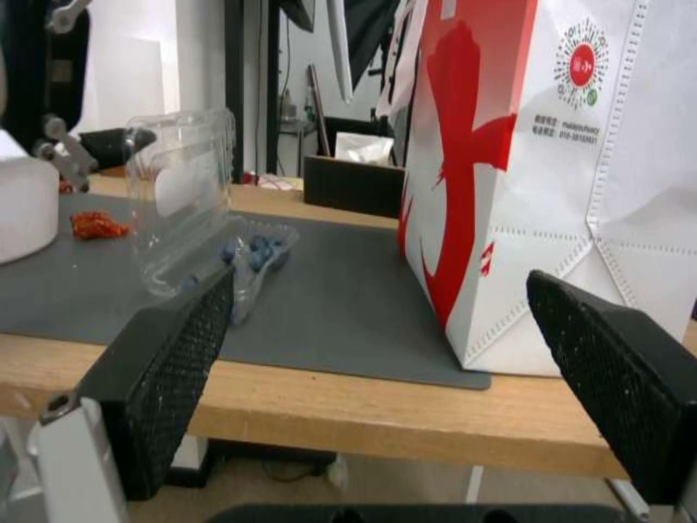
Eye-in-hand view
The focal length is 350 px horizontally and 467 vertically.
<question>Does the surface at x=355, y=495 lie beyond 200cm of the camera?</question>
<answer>Nope</answer>
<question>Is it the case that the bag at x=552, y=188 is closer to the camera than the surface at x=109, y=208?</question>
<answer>Yep</answer>
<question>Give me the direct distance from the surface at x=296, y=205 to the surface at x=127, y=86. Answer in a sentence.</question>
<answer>Going straight from the surface at x=296, y=205 to the surface at x=127, y=86 covers 43.5cm.</answer>
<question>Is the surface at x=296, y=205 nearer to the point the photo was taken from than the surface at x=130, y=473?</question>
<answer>Nope</answer>
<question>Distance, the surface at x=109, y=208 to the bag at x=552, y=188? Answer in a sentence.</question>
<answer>The surface at x=109, y=208 and the bag at x=552, y=188 sit about 65.2cm from each other.</answer>
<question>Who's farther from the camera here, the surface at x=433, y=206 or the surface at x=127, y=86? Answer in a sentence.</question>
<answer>Of the two, the surface at x=433, y=206 and the surface at x=127, y=86, the farther is the surface at x=127, y=86.</answer>
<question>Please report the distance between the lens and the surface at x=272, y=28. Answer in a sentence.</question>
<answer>The camera is separated from the surface at x=272, y=28 by 134.5cm.</answer>
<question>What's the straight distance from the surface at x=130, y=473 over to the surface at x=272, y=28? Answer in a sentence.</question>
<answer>The distance from the surface at x=130, y=473 to the surface at x=272, y=28 is 147.8cm.</answer>
